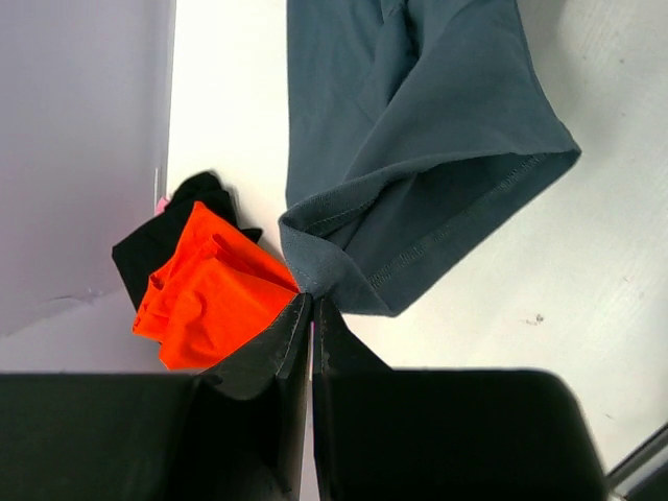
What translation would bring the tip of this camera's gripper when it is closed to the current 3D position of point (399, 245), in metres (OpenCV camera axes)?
(0.037, -0.022, 0.038)

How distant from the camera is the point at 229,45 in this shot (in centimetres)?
50.4

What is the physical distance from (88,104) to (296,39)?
30.2cm

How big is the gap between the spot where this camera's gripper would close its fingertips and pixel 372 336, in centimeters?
39.9

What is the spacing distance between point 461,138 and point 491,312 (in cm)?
27.0

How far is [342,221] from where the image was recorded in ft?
0.585

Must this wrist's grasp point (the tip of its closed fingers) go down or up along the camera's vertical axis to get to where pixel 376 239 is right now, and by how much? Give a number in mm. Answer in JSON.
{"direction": "up", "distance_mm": 25}

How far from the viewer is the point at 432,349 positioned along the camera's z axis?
0.490 meters

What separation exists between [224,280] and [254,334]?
0.094 meters

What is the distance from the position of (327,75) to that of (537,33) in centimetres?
19.4

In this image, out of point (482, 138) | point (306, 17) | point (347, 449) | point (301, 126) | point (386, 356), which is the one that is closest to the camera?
point (347, 449)

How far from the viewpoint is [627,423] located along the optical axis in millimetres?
393

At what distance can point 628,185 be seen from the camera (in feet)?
1.081

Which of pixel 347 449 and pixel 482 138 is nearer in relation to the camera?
pixel 347 449

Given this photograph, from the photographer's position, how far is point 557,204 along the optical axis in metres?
0.363

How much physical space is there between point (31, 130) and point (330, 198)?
0.495m

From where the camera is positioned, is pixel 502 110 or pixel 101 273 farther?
pixel 101 273

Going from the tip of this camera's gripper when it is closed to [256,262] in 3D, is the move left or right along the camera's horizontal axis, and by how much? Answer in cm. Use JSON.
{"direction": "left", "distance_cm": 9.5}

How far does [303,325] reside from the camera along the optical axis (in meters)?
0.111

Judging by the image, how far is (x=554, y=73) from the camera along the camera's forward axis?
1.089ft

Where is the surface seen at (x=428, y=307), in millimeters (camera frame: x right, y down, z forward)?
(114, 58, 473)

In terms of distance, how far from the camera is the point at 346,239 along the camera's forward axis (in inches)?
7.05

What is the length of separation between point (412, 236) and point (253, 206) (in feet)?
1.357

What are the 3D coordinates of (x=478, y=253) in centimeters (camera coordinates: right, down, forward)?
(15.3, -0.4, 41.9)

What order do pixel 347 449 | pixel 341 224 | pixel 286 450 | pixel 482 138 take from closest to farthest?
pixel 347 449, pixel 286 450, pixel 341 224, pixel 482 138

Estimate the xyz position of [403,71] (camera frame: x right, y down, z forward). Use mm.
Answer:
(65, -165, 361)

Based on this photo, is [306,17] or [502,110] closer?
[502,110]
